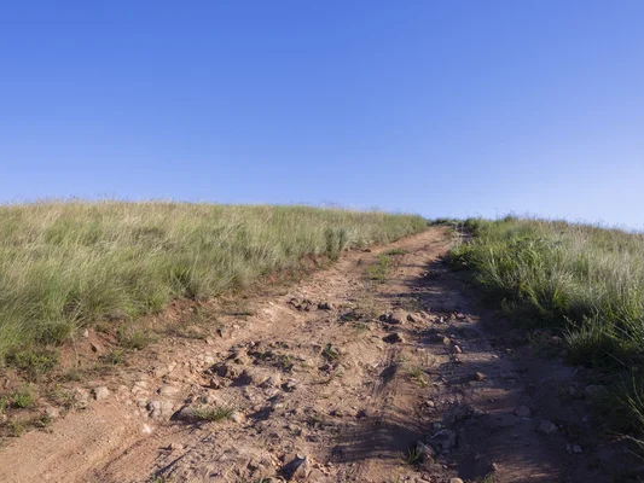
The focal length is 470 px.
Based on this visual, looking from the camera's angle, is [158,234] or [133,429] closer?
[133,429]

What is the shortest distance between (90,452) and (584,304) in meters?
4.63

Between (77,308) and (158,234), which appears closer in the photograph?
(77,308)

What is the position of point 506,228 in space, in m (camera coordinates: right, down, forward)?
(5.17, -0.35, 13.01)

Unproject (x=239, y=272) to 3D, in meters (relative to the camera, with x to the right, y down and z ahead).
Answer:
(-1.14, 0.43, 6.48)

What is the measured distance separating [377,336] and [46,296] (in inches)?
126

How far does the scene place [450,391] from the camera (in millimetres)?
3700

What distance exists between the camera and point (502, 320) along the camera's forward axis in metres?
5.46

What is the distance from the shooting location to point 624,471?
2.50 m

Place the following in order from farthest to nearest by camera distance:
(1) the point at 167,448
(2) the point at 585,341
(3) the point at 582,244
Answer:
(3) the point at 582,244, (2) the point at 585,341, (1) the point at 167,448

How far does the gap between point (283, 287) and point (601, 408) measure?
15.0 ft

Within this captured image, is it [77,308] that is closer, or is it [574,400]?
[574,400]

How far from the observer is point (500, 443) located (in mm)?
2964

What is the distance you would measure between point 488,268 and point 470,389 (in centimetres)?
363

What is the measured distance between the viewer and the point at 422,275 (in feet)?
26.7

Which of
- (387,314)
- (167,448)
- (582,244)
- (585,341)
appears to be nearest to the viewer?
(167,448)

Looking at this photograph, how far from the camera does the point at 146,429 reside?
10.3 ft

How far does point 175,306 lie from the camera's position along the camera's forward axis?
208 inches

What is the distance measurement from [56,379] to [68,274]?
1.31 metres

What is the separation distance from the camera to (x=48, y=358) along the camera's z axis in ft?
12.0

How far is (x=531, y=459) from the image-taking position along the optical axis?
2782 millimetres

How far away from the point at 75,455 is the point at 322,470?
57.7 inches

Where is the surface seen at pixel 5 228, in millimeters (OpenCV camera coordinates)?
(-4758, -189, 6986)
